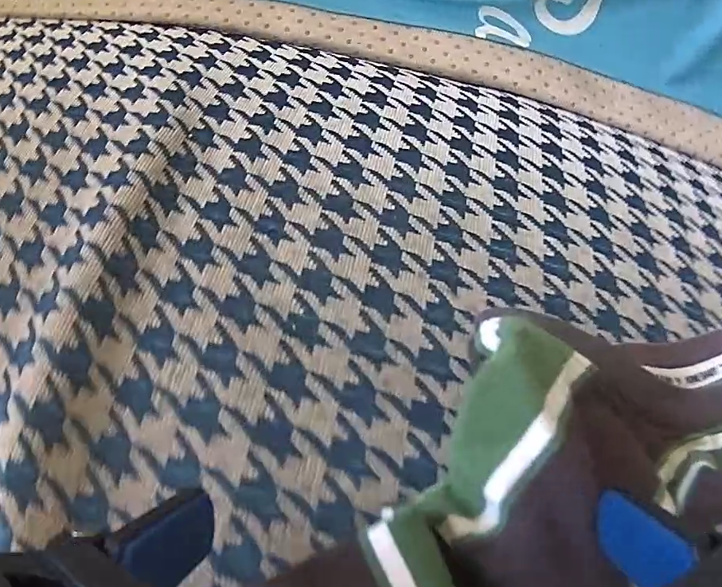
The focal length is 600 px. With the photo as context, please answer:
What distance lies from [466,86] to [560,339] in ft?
0.688

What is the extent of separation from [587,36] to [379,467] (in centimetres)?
31.6

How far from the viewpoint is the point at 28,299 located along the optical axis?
8.02 inches

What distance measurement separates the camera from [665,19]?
0.333 m

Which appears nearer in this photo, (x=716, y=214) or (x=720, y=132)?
(x=716, y=214)

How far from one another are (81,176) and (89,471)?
14.2 cm

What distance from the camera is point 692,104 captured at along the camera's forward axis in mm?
353

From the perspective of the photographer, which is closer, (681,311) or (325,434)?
(325,434)

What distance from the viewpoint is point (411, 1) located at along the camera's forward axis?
34.8 cm

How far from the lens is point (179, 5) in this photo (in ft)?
1.108

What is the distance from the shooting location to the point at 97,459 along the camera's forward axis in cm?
16.9

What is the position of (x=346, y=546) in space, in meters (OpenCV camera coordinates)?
(-0.004, 0.064, 0.141)

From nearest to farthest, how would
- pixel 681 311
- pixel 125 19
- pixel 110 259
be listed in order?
pixel 110 259, pixel 681 311, pixel 125 19

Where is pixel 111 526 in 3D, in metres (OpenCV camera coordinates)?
(-0.076, 0.067, 0.157)

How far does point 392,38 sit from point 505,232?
162 mm

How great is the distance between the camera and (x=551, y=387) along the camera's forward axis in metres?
0.164

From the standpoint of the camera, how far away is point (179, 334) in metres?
0.205

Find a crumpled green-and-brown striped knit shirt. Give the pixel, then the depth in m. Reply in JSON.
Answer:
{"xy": [560, 498], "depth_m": 0.144}
